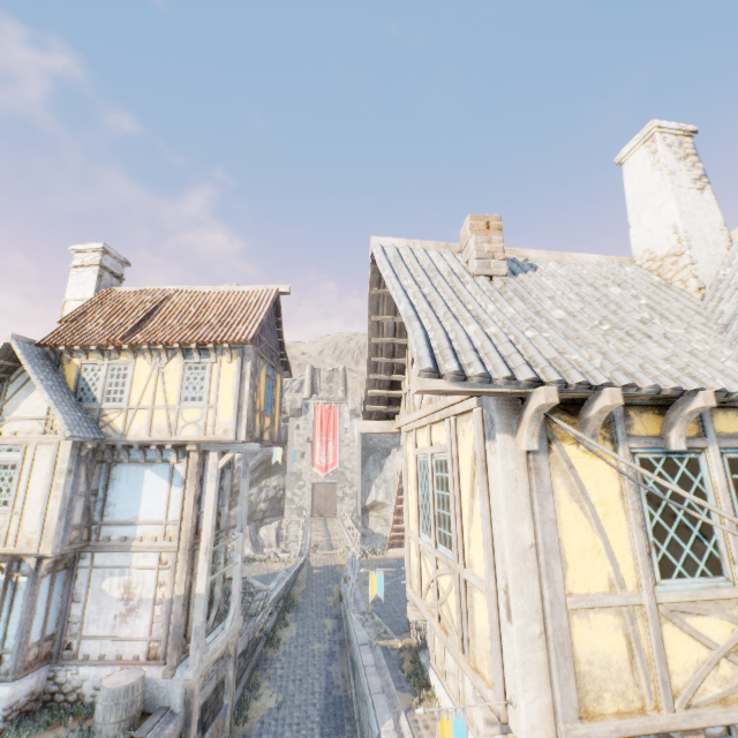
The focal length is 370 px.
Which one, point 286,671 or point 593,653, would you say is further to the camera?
point 286,671

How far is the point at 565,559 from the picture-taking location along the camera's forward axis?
3.49 m

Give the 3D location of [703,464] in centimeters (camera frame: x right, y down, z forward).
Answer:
(359, 102, 396)

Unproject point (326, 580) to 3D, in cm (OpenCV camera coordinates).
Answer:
(-256, 1289, 2248)

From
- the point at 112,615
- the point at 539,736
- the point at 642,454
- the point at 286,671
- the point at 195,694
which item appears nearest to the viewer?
the point at 539,736

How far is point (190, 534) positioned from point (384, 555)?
18526 millimetres

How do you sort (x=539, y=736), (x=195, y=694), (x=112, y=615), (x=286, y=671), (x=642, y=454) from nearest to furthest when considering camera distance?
(x=539, y=736)
(x=642, y=454)
(x=195, y=694)
(x=112, y=615)
(x=286, y=671)

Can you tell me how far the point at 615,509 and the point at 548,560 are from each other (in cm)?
92

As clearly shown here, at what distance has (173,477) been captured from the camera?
37.1 feet

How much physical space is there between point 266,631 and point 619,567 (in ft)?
59.8

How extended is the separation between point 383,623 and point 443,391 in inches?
592

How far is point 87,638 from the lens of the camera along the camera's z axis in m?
10.3

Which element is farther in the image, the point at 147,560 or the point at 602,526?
the point at 147,560

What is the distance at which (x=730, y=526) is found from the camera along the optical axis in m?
3.78

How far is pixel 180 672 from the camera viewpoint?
32.4 feet

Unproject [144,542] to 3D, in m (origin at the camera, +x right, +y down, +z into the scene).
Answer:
(-6.58, 5.09, 10.83)

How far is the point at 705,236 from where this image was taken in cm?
618

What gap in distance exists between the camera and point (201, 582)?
10.4 m

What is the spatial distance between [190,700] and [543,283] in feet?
42.9

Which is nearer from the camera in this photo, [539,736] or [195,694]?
[539,736]

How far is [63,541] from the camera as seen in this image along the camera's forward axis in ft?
33.1

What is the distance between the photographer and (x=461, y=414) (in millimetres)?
4598

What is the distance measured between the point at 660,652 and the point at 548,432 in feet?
7.04
